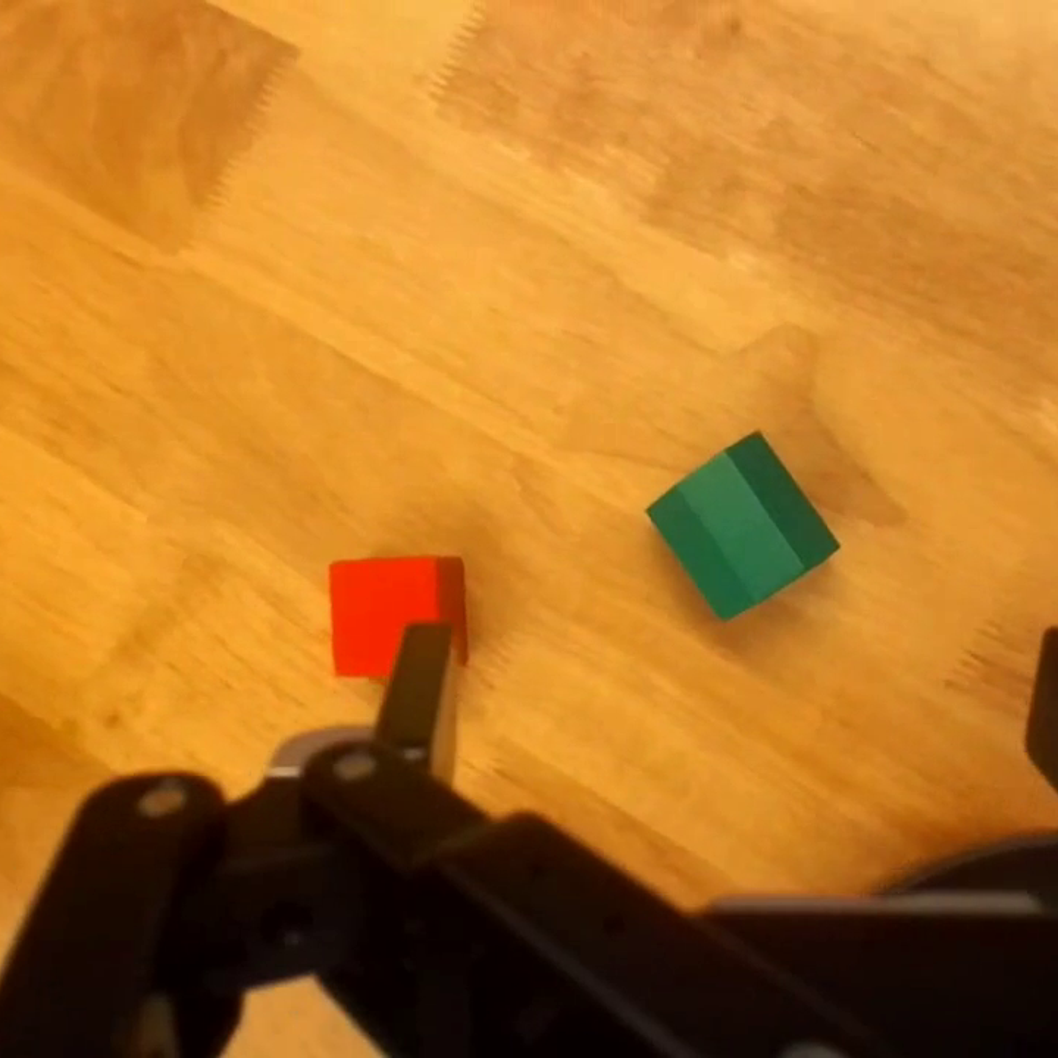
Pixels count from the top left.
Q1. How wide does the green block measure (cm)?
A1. 3.7

